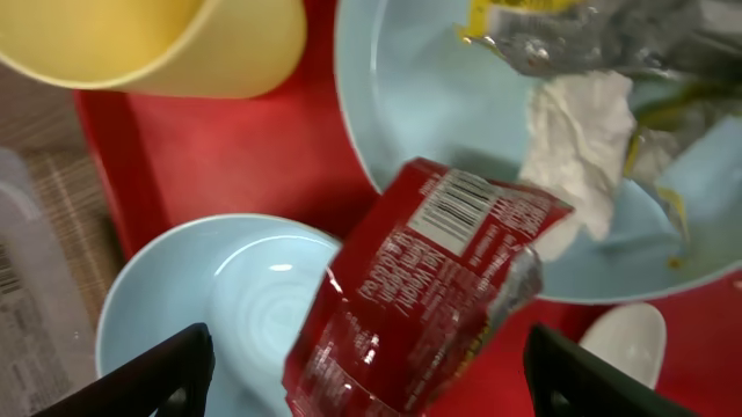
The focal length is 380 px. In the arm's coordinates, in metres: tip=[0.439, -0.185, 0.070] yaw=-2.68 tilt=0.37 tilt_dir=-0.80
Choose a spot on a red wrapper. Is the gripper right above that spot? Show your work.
Red wrapper: at (429, 289)
Spot straight below the gripper: (372, 328)
Gap right in the picture ≈ 0.016 m
Gap up in the picture ≈ 0.011 m
Picture right, in the arm's axes = (cos(yaw), sin(yaw)) = (cos(-2.68), sin(-2.68)) = (-0.895, -0.445)
Picture up, in the arm's axes = (-sin(yaw), cos(yaw)) = (0.445, -0.895)
Move = gap right × picture right + gap up × picture up = 0.016 × (-0.895, -0.445) + 0.011 × (0.445, -0.895) = (-0.009, -0.017) m
Goal = tip + move = (0.439, -0.185) + (-0.009, -0.017) = (0.430, -0.202) m
Length of the move = √((-0.009)² + (-0.017)²) = 0.019 m
Lined up (within 0.02 m)? 0.019 < 0.02, so yes
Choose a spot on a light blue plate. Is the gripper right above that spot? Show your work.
Light blue plate: at (417, 94)
Spot straight below the gripper: (372, 328)
Gap right in the picture ≈ 0.011 m
Gap up in the picture ≈ 0.075 m
Picture right, in the arm's axes = (cos(yaw), sin(yaw)) = (cos(-2.68), sin(-2.68)) = (-0.895, -0.445)
Picture up, in the arm's axes = (-sin(yaw), cos(yaw)) = (0.445, -0.895)
Move = gap right × picture right + gap up × picture up = 0.011 × (-0.895, -0.445) + 0.075 × (0.445, -0.895) = (0.024, -0.072) m
Goal = tip + move = (0.439, -0.185) + (0.024, -0.072) = (0.463, -0.257) m
Length of the move = √(0.024² + (-0.072)²) = 0.076 m
Lined up (within 0.02 m)? 0.076 ≥ 0.02, so no
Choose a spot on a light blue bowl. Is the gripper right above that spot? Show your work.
Light blue bowl: at (220, 302)
Spot straight below the gripper: (372, 328)
Gap right in the picture ≈ -0.078 m
Gap up in the picture ≈ -0.019 m (measured in the arm's xy plane; from this camera angle, the point appears above the landing spot)
Picture right, in the arm's axes = (cos(yaw), sin(yaw)) = (cos(-2.68), sin(-2.68)) = (-0.895, -0.445)
Picture up, in the arm's axes = (-sin(yaw), cos(yaw)) = (0.445, -0.895)
Move = gap right × picture right + gap up × picture up = -0.078 × (-0.895, -0.445) + (-0.019) × (0.445, -0.895) = (0.061, 0.052) m
Goal = tip + move = (0.439, -0.185) + (0.061, 0.052) = (0.500, -0.133) m
Length of the move = √(0.061² + 0.052²) = 0.080 m
Lined up (within 0.02 m)? 0.080 ≥ 0.02, so no
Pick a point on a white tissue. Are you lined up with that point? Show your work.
White tissue: at (580, 127)
Spot straight below the gripper: (372, 328)
Gap right in the picture ≈ 0.058 m
Gap up in the picture ≈ 0.057 m
Picture right, in the arm's axes = (cos(yaw), sin(yaw)) = (cos(-2.68), sin(-2.68)) = (-0.895, -0.445)
Picture up, in the arm's axes = (-sin(yaw), cos(yaw)) = (0.445, -0.895)
Move = gap right × picture right + gap up × picture up = 0.058 × (-0.895, -0.445) + 0.057 × (0.445, -0.895) = (-0.027, -0.077) m
Goal = tip + move = (0.439, -0.185) + (-0.027, -0.077) = (0.412, -0.262) m
Length of the move = √((-0.027)² + (-0.077)²) = 0.082 m
Lined up (within 0.02 m)? 0.082 ≥ 0.02, so no
